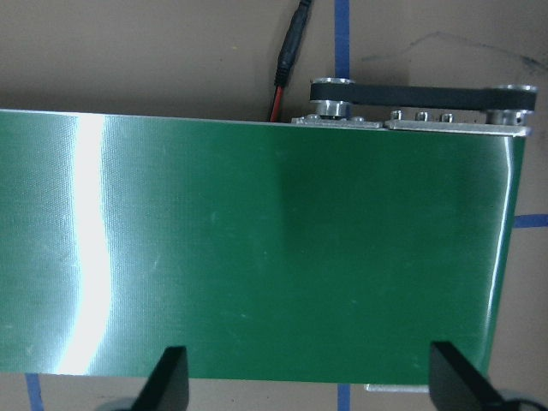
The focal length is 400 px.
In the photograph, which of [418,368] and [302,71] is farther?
[302,71]

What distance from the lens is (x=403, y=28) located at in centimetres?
27.8

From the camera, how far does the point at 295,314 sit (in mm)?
233

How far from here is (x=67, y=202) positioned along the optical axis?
218mm

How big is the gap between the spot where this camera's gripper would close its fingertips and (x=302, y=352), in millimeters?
83

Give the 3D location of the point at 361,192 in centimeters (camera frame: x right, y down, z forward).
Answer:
(4.6, -0.6, 22.3)

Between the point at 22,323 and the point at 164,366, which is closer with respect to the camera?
the point at 164,366

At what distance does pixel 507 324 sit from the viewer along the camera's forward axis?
326mm

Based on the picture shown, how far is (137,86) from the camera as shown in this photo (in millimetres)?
276

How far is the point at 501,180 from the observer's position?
226mm

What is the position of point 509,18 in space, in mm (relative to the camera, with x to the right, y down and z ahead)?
(164, -131, 280)

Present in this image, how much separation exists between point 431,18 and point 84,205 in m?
0.259

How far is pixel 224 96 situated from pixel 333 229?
0.412 feet

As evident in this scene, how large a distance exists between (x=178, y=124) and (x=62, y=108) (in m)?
0.117

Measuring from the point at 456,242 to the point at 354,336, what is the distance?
0.082 meters

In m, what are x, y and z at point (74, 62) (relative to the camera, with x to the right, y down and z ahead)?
(-0.141, -0.096, 0.271)

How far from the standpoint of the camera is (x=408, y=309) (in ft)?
0.775

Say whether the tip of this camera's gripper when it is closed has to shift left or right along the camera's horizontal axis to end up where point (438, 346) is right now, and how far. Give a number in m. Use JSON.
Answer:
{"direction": "right", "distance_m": 0.045}

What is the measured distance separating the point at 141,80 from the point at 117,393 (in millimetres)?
249

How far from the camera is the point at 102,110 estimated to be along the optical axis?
0.908 feet

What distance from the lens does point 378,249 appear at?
229 mm

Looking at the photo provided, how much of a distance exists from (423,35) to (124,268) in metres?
0.251

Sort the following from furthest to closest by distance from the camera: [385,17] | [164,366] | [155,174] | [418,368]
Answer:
[385,17] → [418,368] → [155,174] → [164,366]

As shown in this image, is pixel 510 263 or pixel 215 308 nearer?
pixel 215 308

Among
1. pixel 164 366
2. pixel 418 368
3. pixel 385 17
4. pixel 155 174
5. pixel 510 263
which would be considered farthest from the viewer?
pixel 510 263

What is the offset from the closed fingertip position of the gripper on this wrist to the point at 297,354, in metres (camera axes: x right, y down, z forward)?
(0.000, 0.031, 0.077)

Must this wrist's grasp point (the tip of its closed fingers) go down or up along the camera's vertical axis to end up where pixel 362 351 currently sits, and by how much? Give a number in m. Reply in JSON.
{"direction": "down", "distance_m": 0.030}
